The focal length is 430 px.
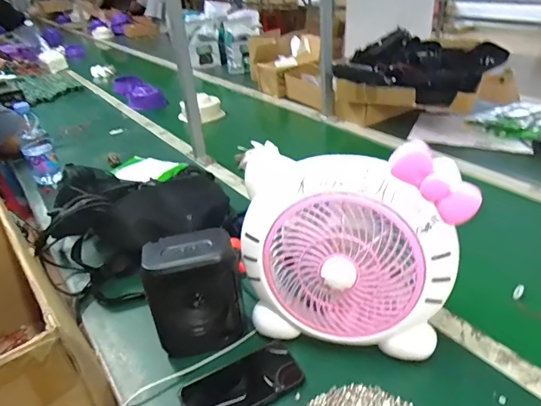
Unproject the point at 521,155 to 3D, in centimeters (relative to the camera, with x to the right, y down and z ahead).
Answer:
(57.3, -10.8, 97.4)

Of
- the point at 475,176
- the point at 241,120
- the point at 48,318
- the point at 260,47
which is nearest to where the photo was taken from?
the point at 48,318

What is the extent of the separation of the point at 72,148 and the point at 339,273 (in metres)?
0.93

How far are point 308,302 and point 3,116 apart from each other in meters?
0.94

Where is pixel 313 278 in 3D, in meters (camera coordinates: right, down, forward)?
(0.052, 0.090, 0.505)

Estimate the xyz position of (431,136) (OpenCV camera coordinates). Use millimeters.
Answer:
(416, -169, 1109)

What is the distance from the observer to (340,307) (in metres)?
0.51

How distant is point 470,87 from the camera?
1.08 metres

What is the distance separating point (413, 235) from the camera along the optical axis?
457 millimetres

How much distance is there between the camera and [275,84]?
55.87 inches

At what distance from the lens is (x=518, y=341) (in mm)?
1004

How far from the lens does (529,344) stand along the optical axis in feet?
3.25

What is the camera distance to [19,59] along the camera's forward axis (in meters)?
1.64

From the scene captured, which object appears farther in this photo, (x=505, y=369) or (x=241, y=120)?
(x=241, y=120)

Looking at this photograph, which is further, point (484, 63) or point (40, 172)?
point (484, 63)

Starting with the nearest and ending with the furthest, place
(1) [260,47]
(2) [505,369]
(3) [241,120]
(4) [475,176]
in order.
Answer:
(2) [505,369]
(4) [475,176]
(1) [260,47]
(3) [241,120]

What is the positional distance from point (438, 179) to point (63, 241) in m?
0.70

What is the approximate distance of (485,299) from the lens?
41.65 inches

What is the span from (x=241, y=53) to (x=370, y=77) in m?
0.79

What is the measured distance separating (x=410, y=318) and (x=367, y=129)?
0.80 meters

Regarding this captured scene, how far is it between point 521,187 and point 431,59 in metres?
0.46

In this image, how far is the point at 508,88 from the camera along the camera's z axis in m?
2.25

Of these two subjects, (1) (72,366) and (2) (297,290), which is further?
(2) (297,290)
